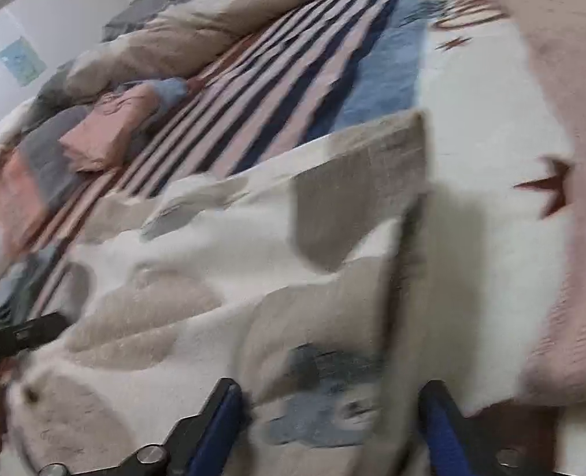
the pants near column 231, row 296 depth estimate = 15 cm
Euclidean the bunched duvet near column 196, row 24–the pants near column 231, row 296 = 97 cm
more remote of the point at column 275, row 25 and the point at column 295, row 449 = the point at column 275, row 25
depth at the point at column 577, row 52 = 13 cm
